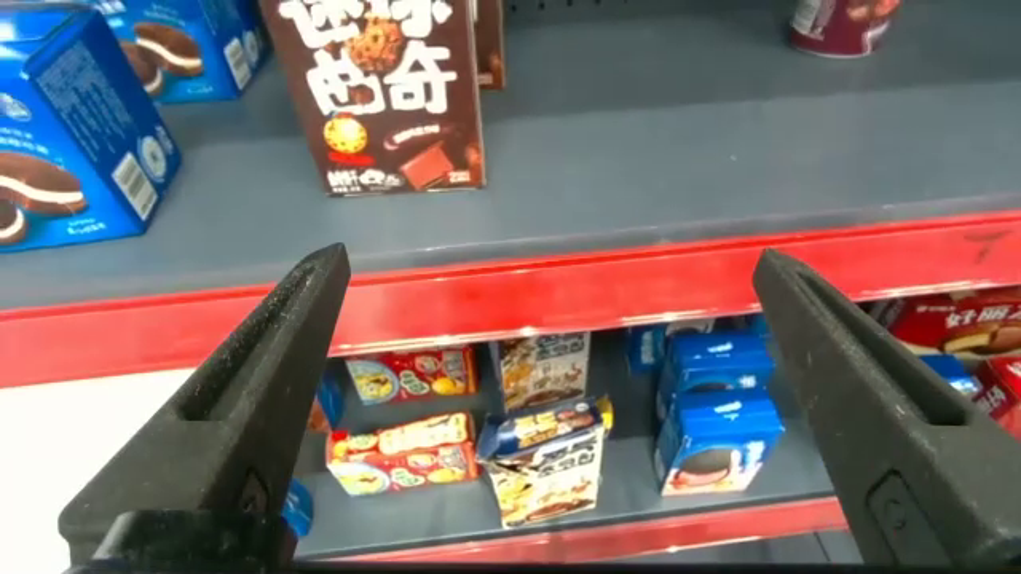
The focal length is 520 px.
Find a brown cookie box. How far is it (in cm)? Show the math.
Pixel: (383, 88)
Endpoints: (293, 99), (478, 88)
Size in the image = √((478 − 293)² + (99 − 88)²) = 185 px
Actual size ≈ 8.9 cm
Distance = focal length × actual size ÷ size in the image = 520 × 8.9 ÷ 185 = 25.0 cm
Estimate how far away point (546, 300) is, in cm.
26.3
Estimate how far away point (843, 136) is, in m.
0.311
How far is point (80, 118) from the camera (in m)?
0.234
